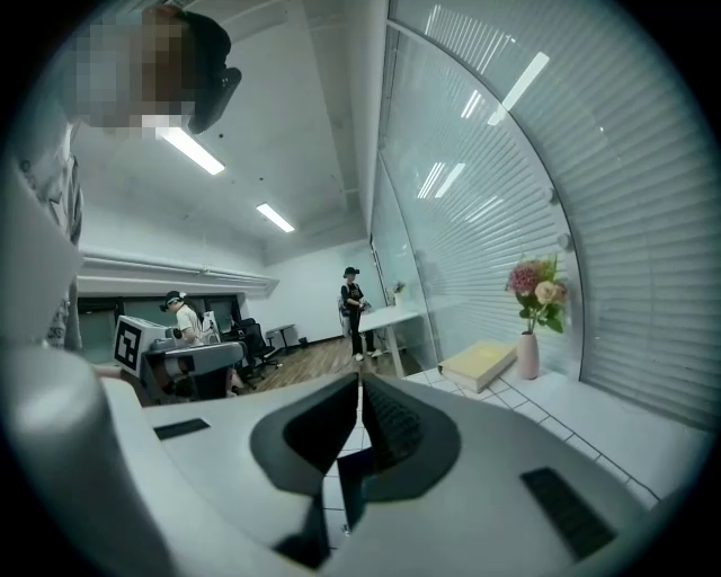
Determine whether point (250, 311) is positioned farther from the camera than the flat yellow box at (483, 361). yes
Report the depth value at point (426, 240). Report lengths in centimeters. 104.3 centimeters, roughly.
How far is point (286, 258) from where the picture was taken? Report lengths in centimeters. The camera is 466.7 centimeters from point (286, 258).
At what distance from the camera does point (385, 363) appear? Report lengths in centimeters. Around 253.7 centimeters.
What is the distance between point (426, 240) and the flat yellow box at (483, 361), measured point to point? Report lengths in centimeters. Best guess: 81.8 centimeters.
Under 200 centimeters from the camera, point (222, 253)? no
